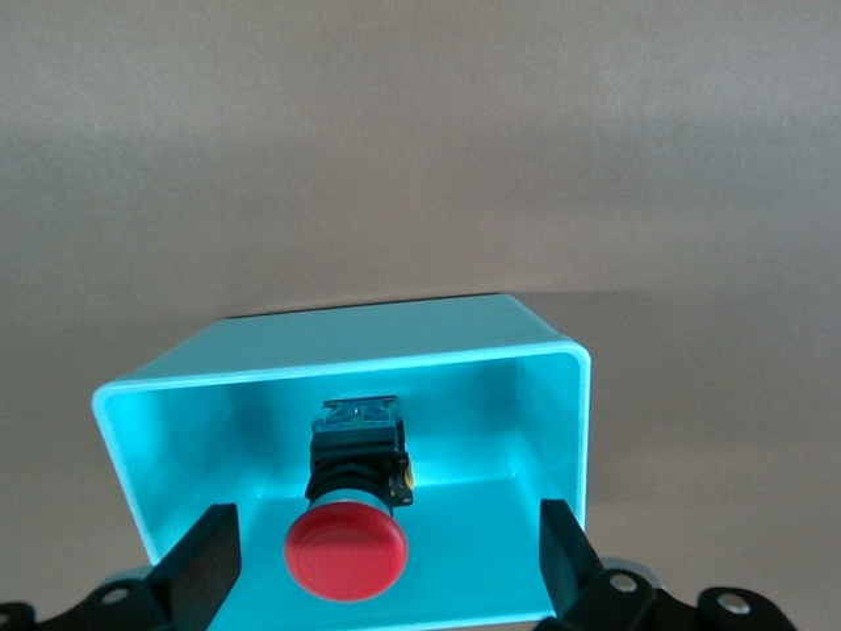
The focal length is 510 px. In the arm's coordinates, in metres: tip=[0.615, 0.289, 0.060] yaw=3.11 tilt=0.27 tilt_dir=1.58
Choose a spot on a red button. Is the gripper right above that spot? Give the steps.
Red button: pixel (347, 554)
Going straight down, the gripper lands at: (392, 513)
Gap right in the picture ~ -0.015 m
Gap up in the picture ~ -0.007 m
Picture right, in the arm's axes = (cos(yaw), sin(yaw)) = (cos(3.11), sin(3.11)) = (-1.000, 0.032)
Picture up, in the arm's axes = (-sin(yaw), cos(yaw)) = (-0.032, -1.000)
Move = gap right * picture right + gap up * picture up = -0.015 * (-1.000, 0.032) + (-0.007) * (-0.032, -1.000) = (0.015, 0.007) m
New position = tip + move = (0.615, 0.289) + (0.015, 0.007) = (0.630, 0.296) m
Distance to move = sqrt(0.015**2 + 0.007**2) = 0.017 m
Lined up (within 0.02 m)? 0.017 < 0.02, so yes
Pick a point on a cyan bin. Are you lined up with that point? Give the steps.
Cyan bin: pixel (567, 396)
Going straight down, the gripper lands at: (392, 513)
Gap right in the picture ~ 0.056 m
Gap up in the picture ~ 0.035 m
Picture right, in the arm's axes = (cos(yaw), sin(yaw)) = (cos(3.11), sin(3.11)) = (-1.000, 0.032)
Picture up, in the arm's axes = (-sin(yaw), cos(yaw)) = (-0.032, -1.000)
Move = gap right * picture right + gap up * picture up = 0.056 * (-1.000, 0.032) + 0.035 * (-0.032, -1.000) = (-0.057, -0.033) m
New position = tip + move = (0.615, 0.289) + (-0.057, -0.033) = (0.558, 0.256) m
Distance to move = sqrt((-0.057)**2 + (-0.033)**2) = 0.066 m
Lined up (within 0.02 m)? 0.066 >= 0.02, so no
